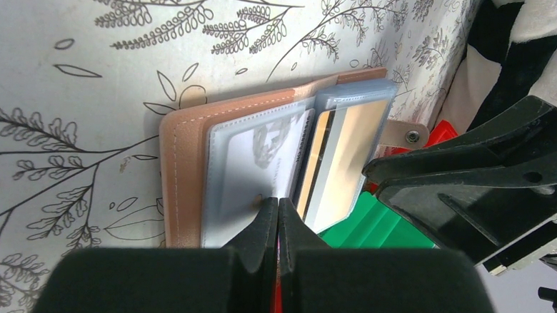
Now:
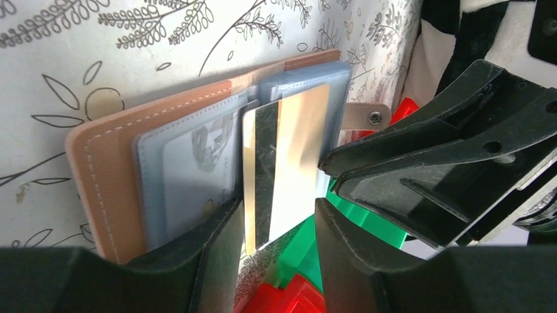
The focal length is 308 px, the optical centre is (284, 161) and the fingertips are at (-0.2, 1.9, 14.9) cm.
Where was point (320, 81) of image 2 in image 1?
[370, 97]
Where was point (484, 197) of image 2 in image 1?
[518, 224]
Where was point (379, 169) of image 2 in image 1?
[420, 181]
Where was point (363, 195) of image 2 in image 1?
[401, 202]
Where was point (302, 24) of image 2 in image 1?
[357, 43]
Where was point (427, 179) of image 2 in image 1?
[463, 198]
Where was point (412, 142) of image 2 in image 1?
[453, 162]
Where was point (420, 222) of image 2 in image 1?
[449, 238]
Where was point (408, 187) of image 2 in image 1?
[444, 202]
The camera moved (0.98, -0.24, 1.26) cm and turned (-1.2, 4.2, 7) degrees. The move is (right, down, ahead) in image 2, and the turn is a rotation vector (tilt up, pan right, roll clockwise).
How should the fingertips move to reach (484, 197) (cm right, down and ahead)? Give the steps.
Same point in image 1: (518, 224)
Lens distortion: small
Corrected for the turn = (518, 224) rotated by (1.2, -4.2, -7) degrees = (489, 188)
Disparity in y = 188 − 197 = -9 px, too small to triangulate
Depth by eye ≈ 16.7 cm
Right of the camera ≈ 11.0 cm
Down from the camera ≈ 2.0 cm
Offset = (right, down, depth) − fingertips = (11.0, 2.0, 16.7) − (-0.2, 1.9, 14.9) = (11.2, 0.1, 1.8) cm
Between the fingers? no
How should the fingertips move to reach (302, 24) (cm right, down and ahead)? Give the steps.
Same point in image 1: (357, 43)
Lens distortion: small
Corrected for the turn = (357, 43) rotated by (1.2, -4.2, -7) degrees = (319, 30)
Disparity in x = 319 − 302 = 17 px
Pixels from centre = 319 − 284 = 35 px
Depth = (focal length × move right − pixels from centre × move ahead) ÷ disparity = (308 × 0.98 − 35 × 1.26) ÷ 17 = (301.84 − 44.1) ÷ 17 = 257.74 ÷ 17 = 15.2 cm
Right of the camera = (x − centre x) × depth ÷ focal length = (302 − 284) × 15.2 ÷ 308 = 0.9 cm
Down from the camera = (y − centre y) × depth ÷ focal length = (24 − 161) × 15.2 ÷ 308 = -6.8 cm
Offset = (right, down, depth) − fingertips = (0.9, -6.8, 15.2) − (-0.2, 1.9, 14.9) = (1.1, -8.7, 0.3) cm
Between the fingers? no
